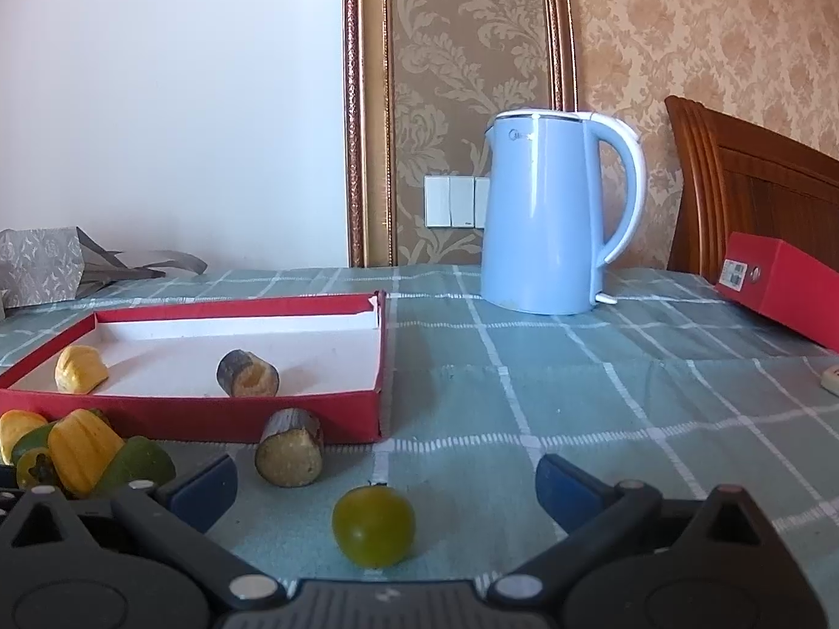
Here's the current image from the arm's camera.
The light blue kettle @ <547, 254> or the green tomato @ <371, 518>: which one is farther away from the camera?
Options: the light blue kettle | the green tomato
the light blue kettle
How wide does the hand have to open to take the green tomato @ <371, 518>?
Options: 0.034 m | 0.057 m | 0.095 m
0.034 m
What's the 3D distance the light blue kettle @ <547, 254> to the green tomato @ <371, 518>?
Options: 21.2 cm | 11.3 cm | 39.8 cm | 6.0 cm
39.8 cm
